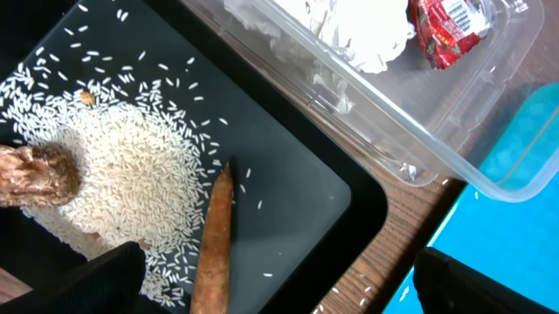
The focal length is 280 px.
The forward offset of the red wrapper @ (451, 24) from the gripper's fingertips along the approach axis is 164mm.
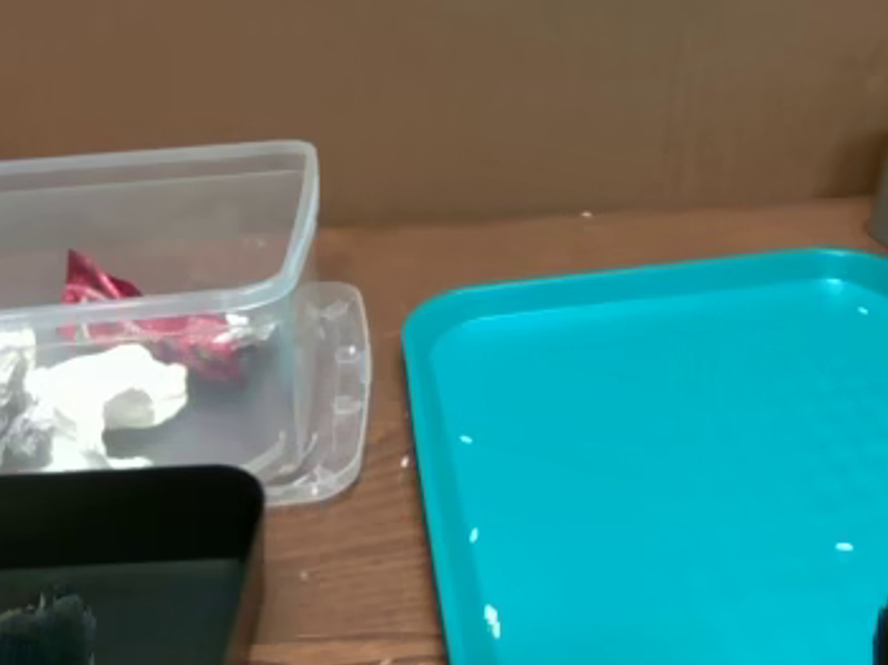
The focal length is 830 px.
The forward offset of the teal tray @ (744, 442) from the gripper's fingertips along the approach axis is 242mm.
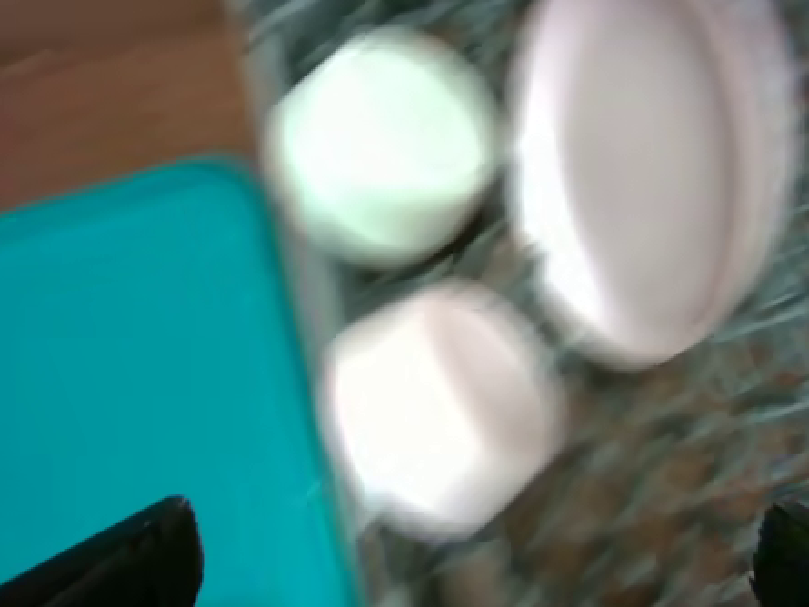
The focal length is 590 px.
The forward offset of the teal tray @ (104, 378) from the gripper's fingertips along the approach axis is 253mm.
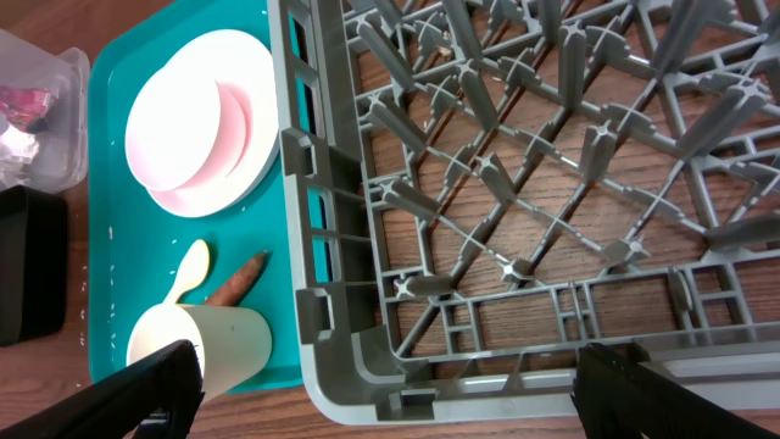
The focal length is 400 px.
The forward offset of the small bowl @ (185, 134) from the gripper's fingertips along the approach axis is 263mm.
